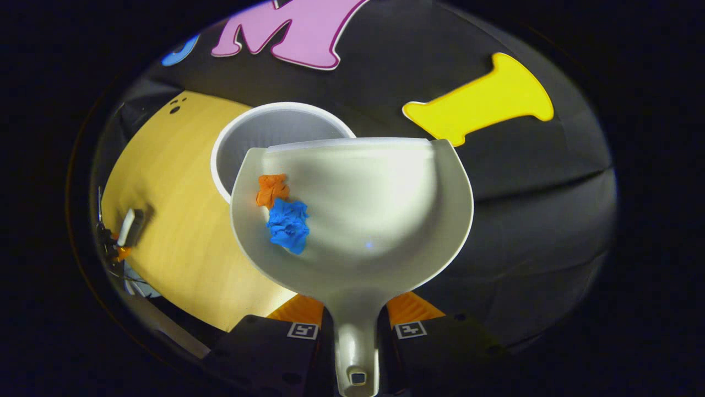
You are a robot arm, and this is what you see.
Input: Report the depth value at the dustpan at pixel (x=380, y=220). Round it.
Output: About 17cm from the camera.
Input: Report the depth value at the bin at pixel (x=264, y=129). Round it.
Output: About 25cm from the camera.
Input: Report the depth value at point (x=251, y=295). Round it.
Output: About 30cm from the camera.
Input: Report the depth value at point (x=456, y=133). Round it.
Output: About 26cm from the camera.
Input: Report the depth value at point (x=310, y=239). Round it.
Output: About 16cm from the camera.
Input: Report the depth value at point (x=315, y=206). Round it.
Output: About 17cm from the camera.
